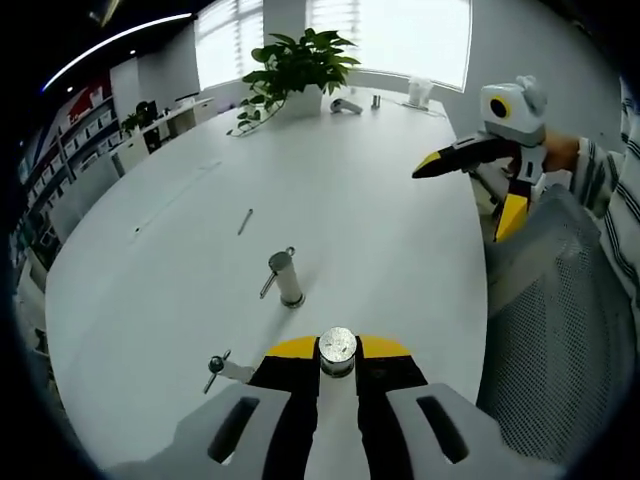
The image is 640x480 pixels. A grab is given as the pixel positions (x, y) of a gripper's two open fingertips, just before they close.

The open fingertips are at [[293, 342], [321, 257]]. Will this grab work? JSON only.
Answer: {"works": false, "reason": "slips"}

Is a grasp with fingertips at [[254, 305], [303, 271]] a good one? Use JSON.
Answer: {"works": true}

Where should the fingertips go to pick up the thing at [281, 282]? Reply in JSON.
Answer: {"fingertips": [[254, 278], [321, 281]]}

